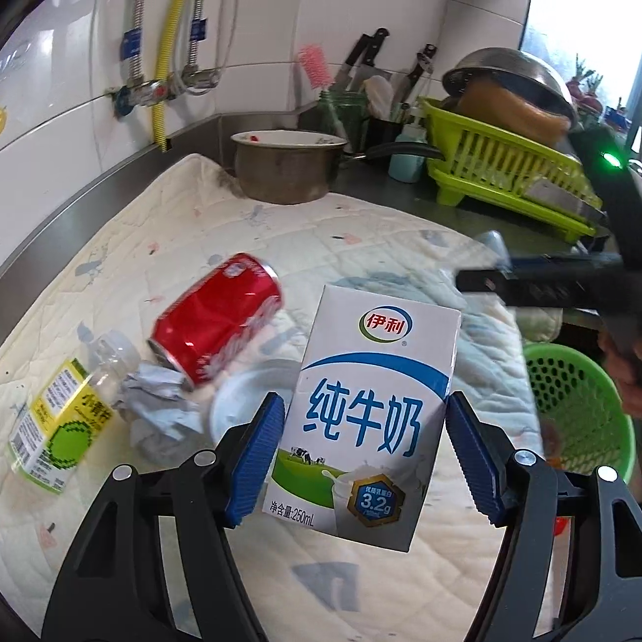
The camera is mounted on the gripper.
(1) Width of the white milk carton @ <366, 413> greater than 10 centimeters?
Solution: no
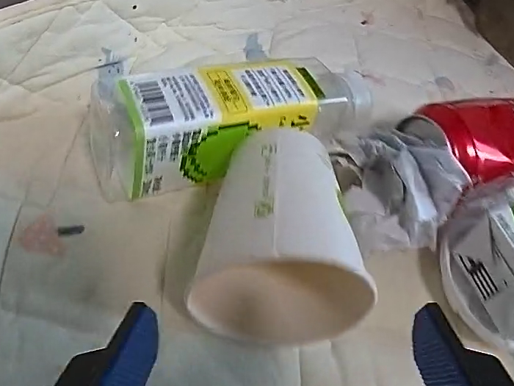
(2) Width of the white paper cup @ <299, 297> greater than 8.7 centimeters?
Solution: no
